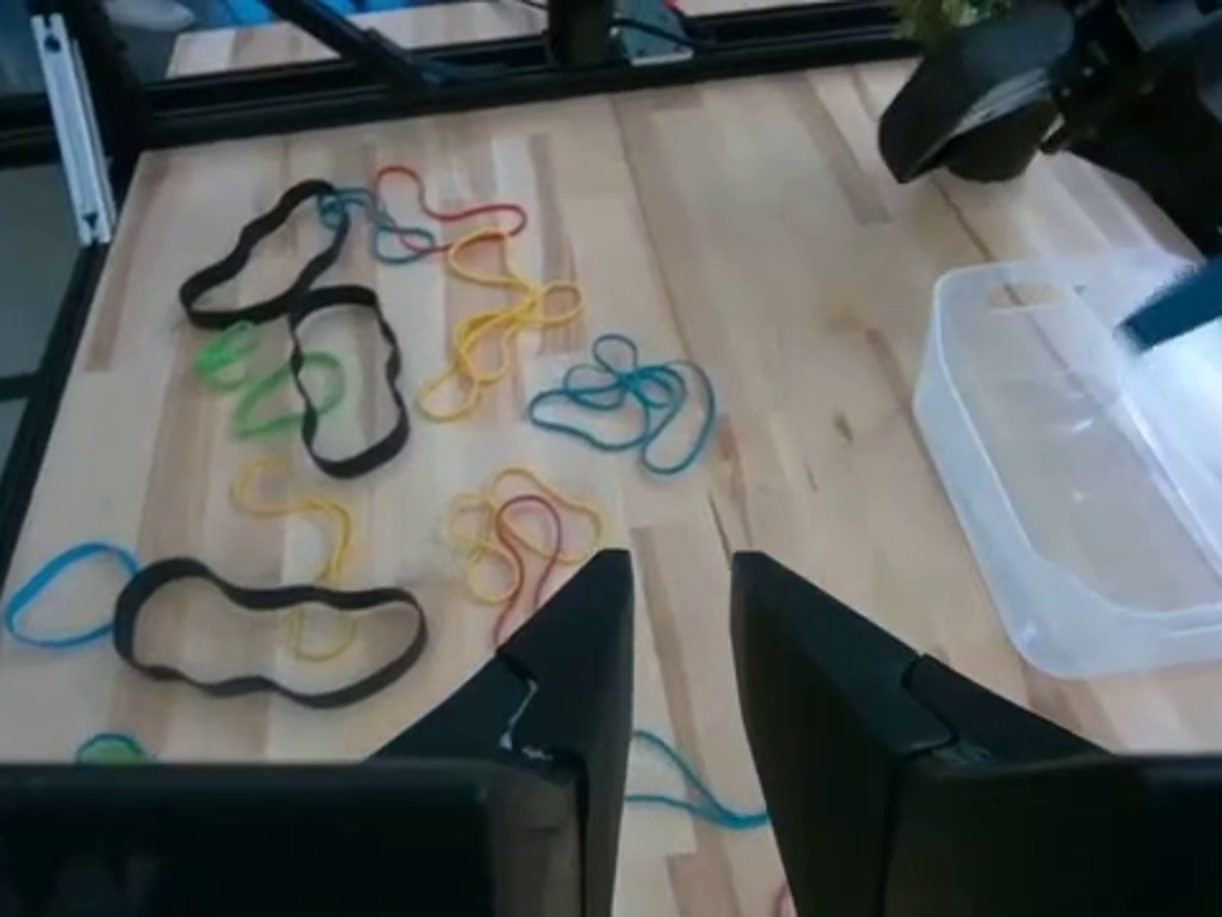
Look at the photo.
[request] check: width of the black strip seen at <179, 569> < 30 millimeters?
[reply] No.
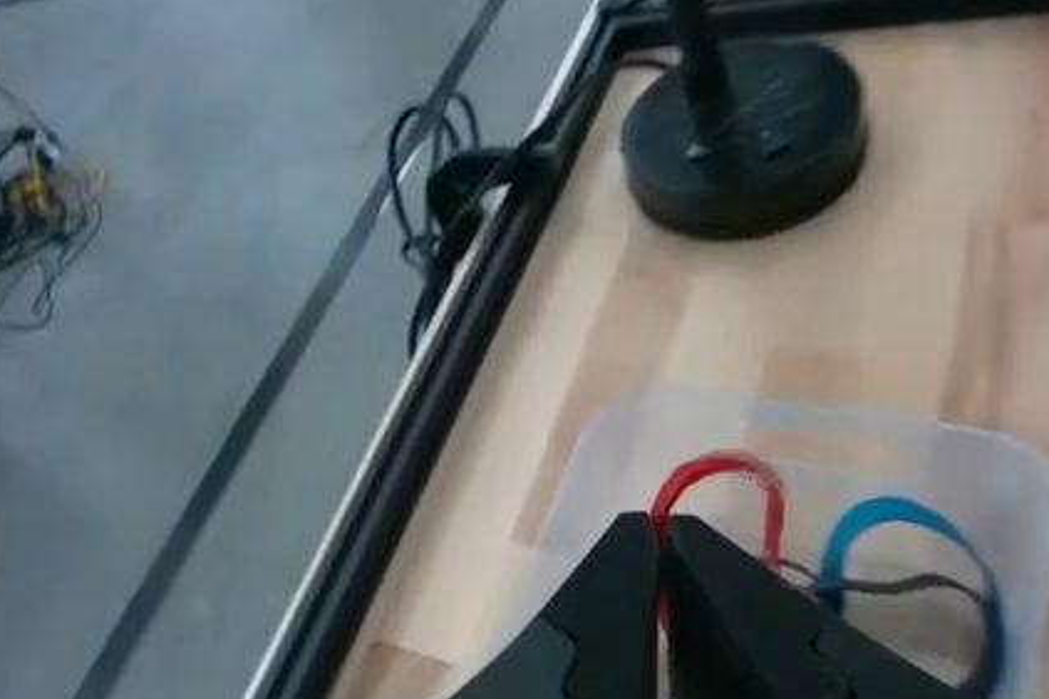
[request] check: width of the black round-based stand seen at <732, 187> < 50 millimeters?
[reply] No.
